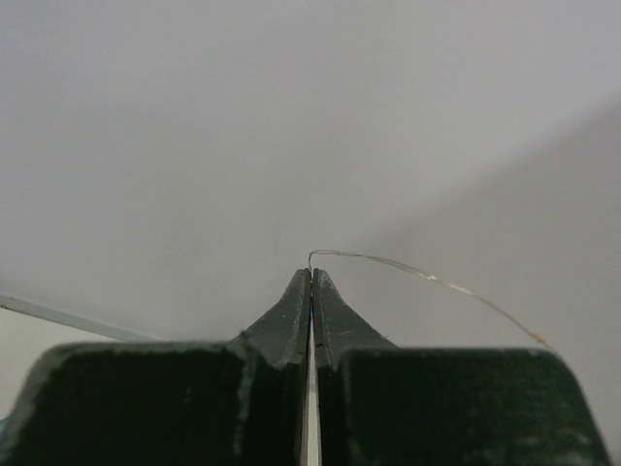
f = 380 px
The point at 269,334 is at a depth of 8 cm.
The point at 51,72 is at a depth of 44 cm.
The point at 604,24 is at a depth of 31 cm.
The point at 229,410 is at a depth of 3 cm.
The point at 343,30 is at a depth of 35 cm.
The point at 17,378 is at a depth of 60 cm.
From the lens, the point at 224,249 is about 53 cm away.
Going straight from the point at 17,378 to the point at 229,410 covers 77 cm.
